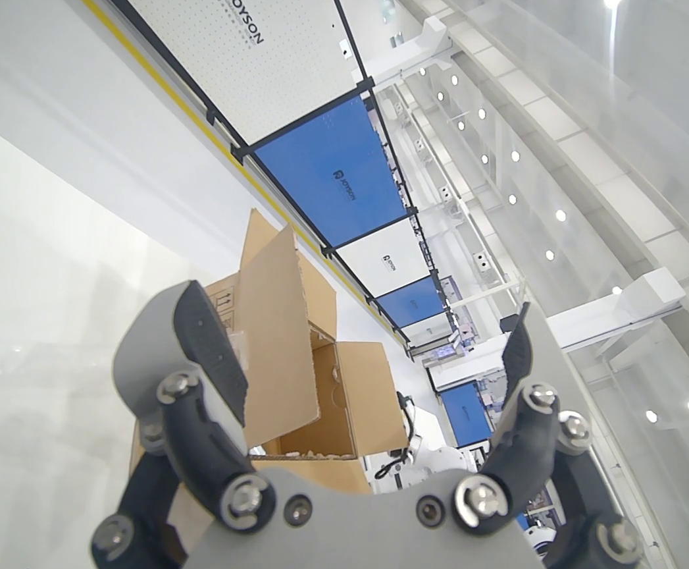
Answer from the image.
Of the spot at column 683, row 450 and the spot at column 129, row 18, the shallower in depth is the spot at column 129, row 18.
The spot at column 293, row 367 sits 0.30 m from the camera.
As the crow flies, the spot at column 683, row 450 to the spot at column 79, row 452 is 8.09 m.
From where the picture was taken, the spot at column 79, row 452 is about 0.33 m away.
